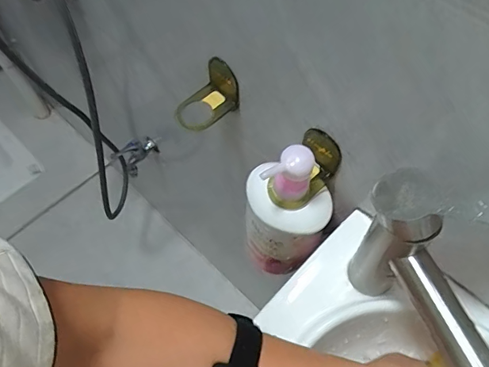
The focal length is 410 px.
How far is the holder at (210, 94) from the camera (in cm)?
48.2
